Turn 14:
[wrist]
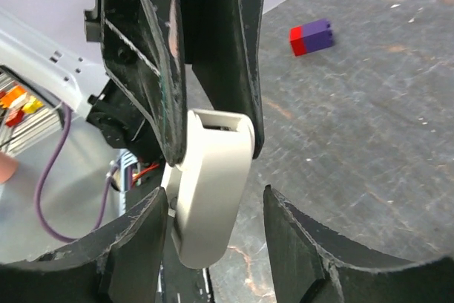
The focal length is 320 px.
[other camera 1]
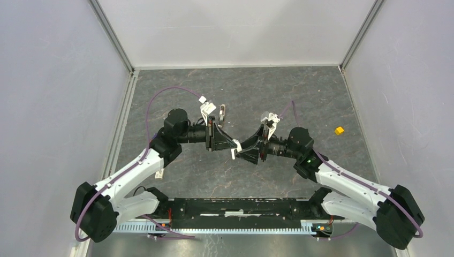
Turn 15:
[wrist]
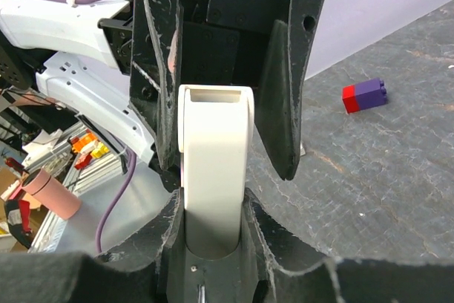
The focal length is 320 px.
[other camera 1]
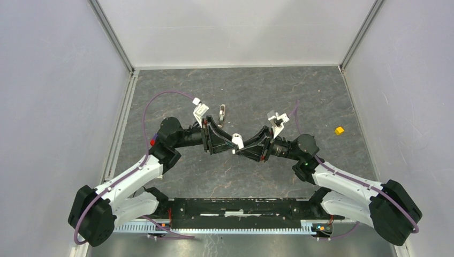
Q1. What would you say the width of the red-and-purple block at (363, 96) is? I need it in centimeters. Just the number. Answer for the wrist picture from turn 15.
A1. 4.2

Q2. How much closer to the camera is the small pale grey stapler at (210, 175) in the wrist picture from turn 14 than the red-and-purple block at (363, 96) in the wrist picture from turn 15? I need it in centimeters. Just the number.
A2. 37.9

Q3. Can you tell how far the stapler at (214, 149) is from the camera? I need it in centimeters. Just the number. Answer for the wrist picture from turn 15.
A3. 11.1

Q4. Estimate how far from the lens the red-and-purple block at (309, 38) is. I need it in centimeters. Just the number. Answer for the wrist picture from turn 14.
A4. 48.4

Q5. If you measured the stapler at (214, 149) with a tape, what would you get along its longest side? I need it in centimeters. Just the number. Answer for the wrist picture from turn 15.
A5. 6.8

